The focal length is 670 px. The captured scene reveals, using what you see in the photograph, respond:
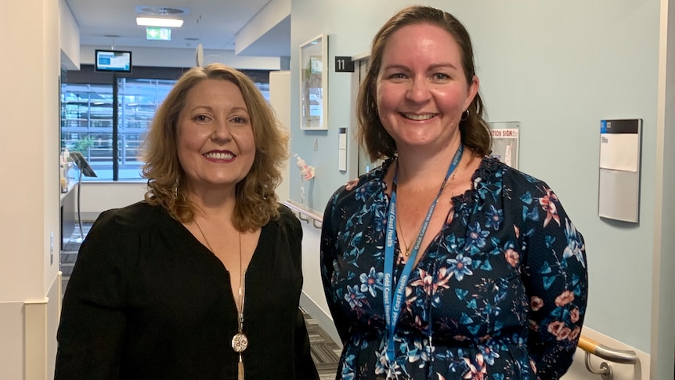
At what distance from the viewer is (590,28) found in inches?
86.2

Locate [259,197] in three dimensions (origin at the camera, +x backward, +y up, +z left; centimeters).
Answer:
(-180, -2, 21)

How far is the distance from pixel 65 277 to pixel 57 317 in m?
4.17

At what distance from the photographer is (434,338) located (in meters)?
1.35

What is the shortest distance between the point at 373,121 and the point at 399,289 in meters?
0.51

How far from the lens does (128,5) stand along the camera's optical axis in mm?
8141

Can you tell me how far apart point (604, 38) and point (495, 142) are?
0.72 metres

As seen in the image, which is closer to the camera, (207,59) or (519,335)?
(519,335)

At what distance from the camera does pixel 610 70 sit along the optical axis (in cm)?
210

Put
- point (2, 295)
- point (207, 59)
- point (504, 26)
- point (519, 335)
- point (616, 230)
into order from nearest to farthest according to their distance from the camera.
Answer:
point (519, 335), point (616, 230), point (504, 26), point (2, 295), point (207, 59)

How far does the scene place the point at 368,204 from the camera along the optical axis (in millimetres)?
1561

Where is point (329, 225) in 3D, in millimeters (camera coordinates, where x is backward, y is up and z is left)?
(-1663, -88, 20)

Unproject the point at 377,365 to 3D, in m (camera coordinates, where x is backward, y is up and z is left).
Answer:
(-1.38, -0.36, -0.08)

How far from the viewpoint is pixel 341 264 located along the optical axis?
1.50m

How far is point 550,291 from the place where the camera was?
140 cm

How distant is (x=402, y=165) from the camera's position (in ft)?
5.12

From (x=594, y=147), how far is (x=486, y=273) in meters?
1.03

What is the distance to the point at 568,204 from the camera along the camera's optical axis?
2.32 m

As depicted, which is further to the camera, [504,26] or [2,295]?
[2,295]

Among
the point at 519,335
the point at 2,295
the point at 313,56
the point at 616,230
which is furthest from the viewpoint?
the point at 313,56

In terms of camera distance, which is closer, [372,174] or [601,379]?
[372,174]

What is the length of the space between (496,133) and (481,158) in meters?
1.26

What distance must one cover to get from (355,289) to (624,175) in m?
1.04
